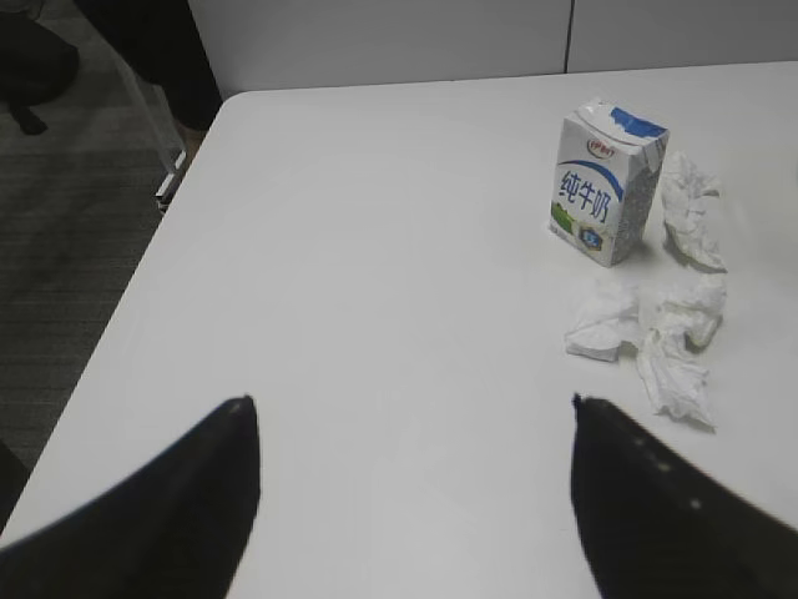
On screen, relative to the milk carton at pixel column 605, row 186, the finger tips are lower.
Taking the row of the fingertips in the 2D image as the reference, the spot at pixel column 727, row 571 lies below it.
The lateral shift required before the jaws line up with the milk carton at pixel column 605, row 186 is 5.8 in right.
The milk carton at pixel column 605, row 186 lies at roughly 17.7 in from the camera.
